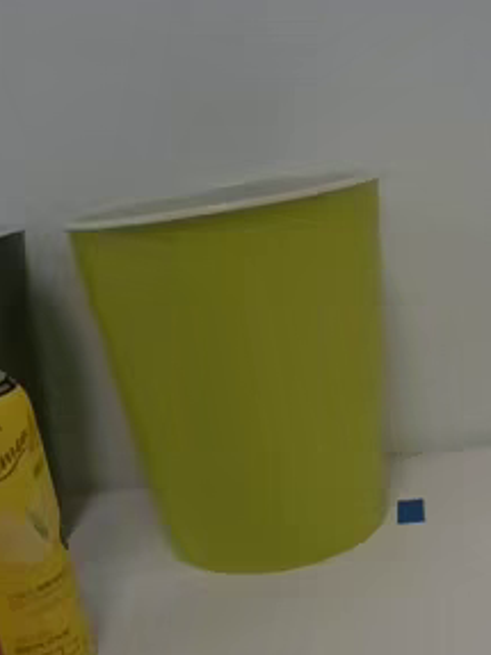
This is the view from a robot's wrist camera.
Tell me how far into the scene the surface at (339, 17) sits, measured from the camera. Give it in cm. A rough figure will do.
The estimated depth of the surface at (339, 17) from the camera is 64 centimetres.
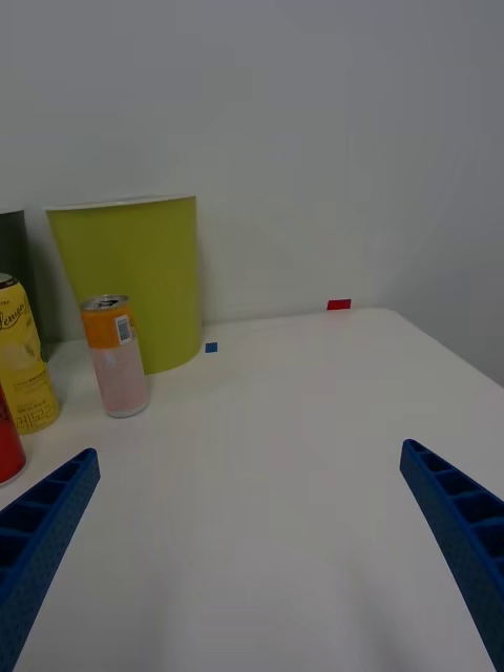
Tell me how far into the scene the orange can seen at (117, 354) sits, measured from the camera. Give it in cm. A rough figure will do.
The estimated depth of the orange can seen at (117, 354) from the camera is 44 centimetres.
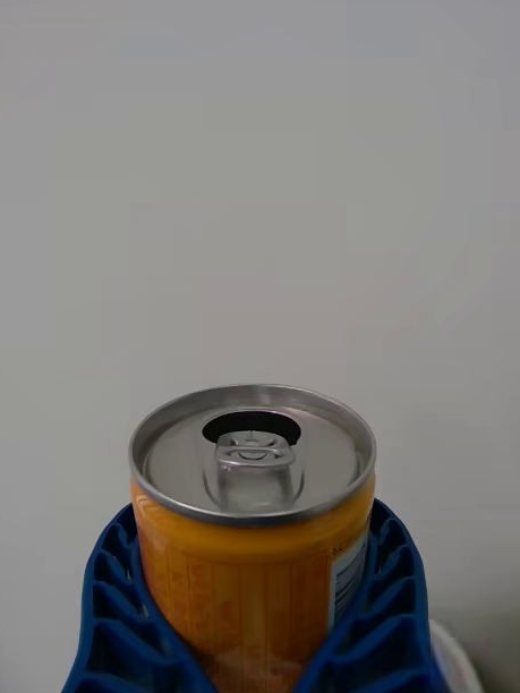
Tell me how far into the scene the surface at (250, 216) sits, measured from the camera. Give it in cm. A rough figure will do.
The estimated depth of the surface at (250, 216) from the camera is 28 centimetres.
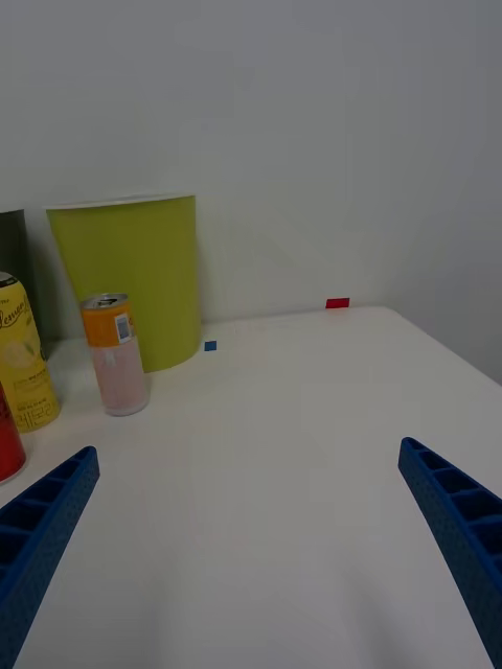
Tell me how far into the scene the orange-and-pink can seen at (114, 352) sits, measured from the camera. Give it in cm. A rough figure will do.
The estimated depth of the orange-and-pink can seen at (114, 352) from the camera is 44 centimetres.
